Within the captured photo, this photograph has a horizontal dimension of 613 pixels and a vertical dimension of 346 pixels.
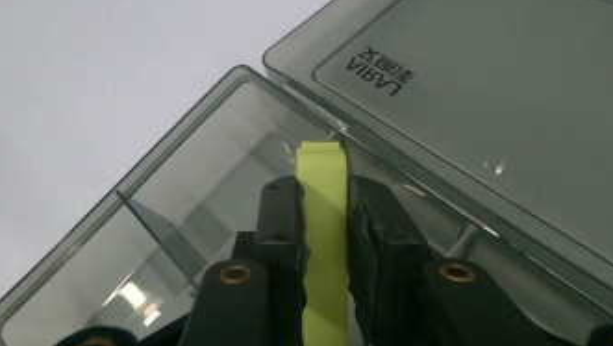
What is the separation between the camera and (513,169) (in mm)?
142

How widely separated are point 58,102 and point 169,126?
0.081 m

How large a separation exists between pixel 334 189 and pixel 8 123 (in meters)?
0.231

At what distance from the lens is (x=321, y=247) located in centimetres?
9.1

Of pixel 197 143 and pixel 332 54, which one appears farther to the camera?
pixel 332 54

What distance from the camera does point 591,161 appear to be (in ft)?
0.463

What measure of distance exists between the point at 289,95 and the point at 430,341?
0.321 ft

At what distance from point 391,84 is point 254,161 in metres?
0.066

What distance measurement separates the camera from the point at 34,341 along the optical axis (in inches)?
5.25

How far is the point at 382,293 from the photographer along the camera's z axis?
0.241 ft

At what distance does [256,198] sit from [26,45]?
0.680ft

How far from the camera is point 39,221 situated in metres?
0.193

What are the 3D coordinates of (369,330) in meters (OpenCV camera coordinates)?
(0.012, 0.030, 0.076)

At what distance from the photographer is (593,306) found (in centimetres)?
12.7

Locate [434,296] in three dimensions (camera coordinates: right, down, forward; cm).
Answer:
(2.0, 2.0, 6.4)

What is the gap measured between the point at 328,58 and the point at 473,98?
0.059 meters

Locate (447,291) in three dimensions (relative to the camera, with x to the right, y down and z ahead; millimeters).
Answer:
(22, 19, 64)

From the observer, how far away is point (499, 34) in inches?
6.73

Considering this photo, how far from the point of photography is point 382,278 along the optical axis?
0.073m

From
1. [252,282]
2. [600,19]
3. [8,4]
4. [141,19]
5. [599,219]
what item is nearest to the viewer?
[252,282]

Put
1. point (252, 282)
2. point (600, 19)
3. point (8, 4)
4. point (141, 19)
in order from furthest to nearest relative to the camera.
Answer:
point (8, 4) → point (141, 19) → point (600, 19) → point (252, 282)

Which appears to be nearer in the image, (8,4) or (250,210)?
(250,210)

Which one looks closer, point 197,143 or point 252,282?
point 252,282
